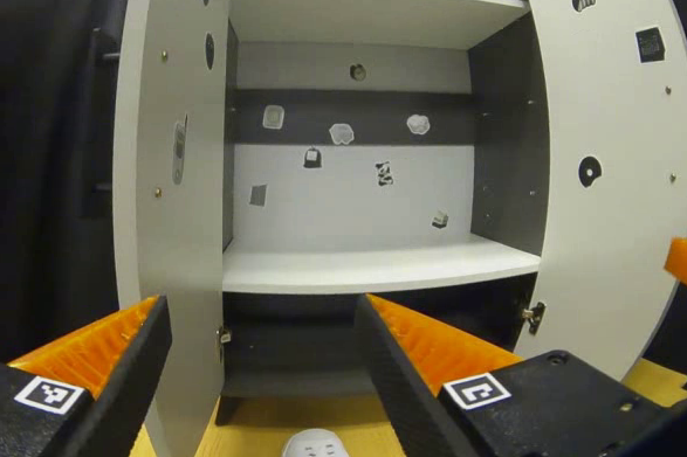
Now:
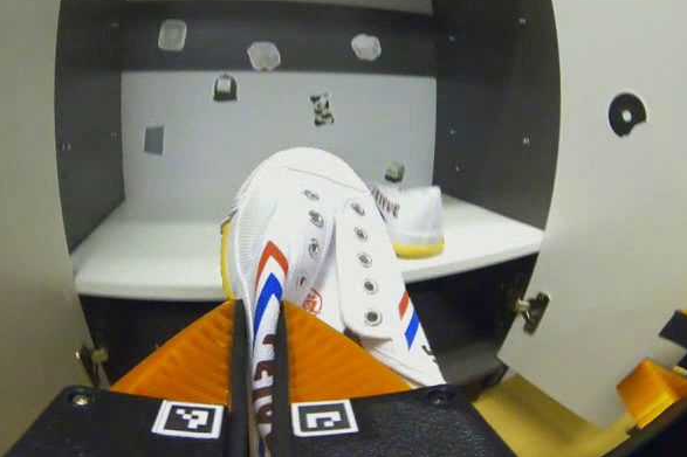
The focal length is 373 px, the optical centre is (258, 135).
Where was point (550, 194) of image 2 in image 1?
[544, 231]
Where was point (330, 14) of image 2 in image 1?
[391, 99]
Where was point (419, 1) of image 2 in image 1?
[460, 83]
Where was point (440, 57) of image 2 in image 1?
[477, 129]
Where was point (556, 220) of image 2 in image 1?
[548, 249]
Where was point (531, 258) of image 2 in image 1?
[532, 277]
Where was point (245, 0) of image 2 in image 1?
[326, 89]
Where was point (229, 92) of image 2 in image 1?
[316, 161]
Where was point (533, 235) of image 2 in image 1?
[532, 260]
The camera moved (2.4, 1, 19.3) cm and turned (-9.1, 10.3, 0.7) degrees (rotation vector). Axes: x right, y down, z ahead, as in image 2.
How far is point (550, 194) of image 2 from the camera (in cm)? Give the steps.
Match in image 1: (544, 231)
Lens distortion: too large to triangulate
Depth by eye ≈ 31.3 cm
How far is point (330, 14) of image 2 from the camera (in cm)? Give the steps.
Match in image 1: (391, 99)
Lens distortion: too large to triangulate
Depth by eye ≈ 55.5 cm
